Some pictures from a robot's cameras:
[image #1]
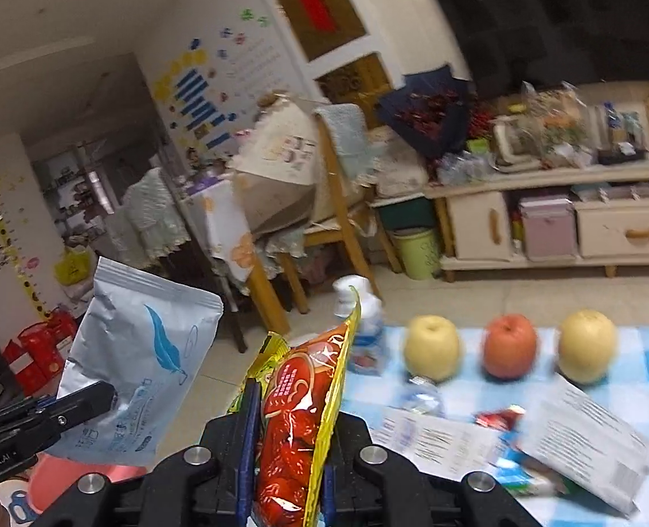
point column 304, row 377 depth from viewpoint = 102 millimeters
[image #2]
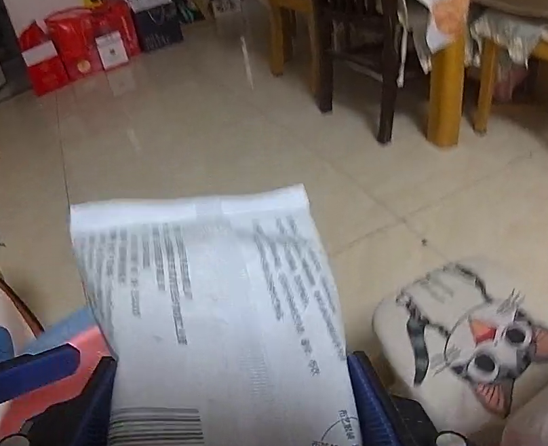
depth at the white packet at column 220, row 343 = 111 millimeters
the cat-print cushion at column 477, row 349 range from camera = 452 millimeters
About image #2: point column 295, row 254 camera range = 134 millimeters
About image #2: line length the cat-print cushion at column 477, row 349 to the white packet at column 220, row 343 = 449 millimeters
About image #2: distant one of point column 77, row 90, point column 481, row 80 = point column 77, row 90
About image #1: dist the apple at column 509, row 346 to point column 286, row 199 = 1356 millimeters
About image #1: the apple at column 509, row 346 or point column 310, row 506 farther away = the apple at column 509, row 346
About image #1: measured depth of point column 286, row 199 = 1592 millimeters
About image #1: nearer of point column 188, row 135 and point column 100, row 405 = point column 100, row 405
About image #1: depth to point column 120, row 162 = 4183 millimeters
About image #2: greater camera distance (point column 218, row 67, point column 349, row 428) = point column 218, row 67
